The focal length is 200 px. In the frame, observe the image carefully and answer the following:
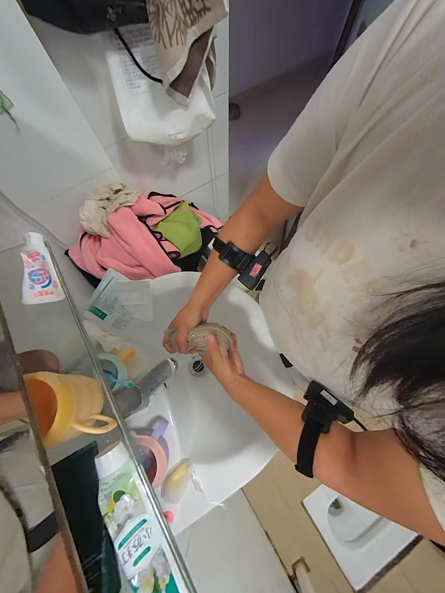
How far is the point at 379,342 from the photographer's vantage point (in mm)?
149

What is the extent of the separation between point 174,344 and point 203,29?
628 millimetres

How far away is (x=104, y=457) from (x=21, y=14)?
664 mm

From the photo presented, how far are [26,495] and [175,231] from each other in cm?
66.8

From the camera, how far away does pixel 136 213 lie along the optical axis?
610mm

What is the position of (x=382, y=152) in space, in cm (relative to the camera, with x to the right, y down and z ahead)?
(12.5, -11.3, 15.9)

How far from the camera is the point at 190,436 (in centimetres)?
49.4

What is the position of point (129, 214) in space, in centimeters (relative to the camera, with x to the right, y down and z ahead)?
(-27.0, -23.8, 59.1)

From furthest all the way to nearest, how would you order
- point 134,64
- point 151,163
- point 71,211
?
point 151,163 > point 71,211 > point 134,64

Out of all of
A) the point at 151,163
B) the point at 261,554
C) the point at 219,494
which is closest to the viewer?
the point at 219,494

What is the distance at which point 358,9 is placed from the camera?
76.8 cm

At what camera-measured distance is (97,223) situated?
55.0cm

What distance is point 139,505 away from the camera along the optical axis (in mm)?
240

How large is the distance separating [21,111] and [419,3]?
1.973 feet

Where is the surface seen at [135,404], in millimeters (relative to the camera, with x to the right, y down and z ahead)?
(-143, 177, 333)

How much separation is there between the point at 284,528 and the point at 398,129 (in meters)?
1.585

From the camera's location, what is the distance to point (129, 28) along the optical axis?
0.399 metres

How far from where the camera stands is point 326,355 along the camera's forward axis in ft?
0.846

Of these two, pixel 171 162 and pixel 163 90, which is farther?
pixel 171 162

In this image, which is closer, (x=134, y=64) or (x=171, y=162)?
(x=134, y=64)

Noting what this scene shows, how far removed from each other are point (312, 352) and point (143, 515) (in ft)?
0.948

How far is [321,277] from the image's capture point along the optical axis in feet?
0.766

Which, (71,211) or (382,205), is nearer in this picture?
(382,205)
